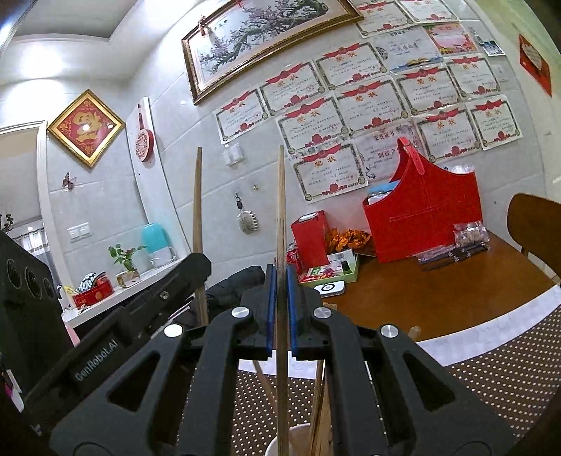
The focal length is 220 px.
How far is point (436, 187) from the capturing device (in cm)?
51.9

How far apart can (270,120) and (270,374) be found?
922 millimetres

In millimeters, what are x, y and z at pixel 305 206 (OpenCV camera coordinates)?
(103, -42, 927)

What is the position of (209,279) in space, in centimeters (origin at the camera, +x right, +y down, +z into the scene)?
(-46.1, 40.1, 129.1)

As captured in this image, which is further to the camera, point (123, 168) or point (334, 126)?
point (123, 168)

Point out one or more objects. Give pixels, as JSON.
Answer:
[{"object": "chopstick", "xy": [281, 211]}, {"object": "cup", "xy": [298, 439]}]

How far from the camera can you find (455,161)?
62.6 cm

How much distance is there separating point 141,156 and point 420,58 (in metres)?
1.659

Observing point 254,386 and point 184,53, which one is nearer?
point 254,386

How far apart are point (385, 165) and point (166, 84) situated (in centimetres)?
140.0

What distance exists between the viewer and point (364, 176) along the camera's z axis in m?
0.799

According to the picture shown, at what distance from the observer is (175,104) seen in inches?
43.24

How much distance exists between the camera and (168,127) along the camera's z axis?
1.157 m

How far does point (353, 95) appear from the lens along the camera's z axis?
0.735 meters

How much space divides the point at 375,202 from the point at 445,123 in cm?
47.7

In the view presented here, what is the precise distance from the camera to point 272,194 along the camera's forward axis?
3.208ft

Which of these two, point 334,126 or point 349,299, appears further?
point 334,126

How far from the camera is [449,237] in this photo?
0.529 m
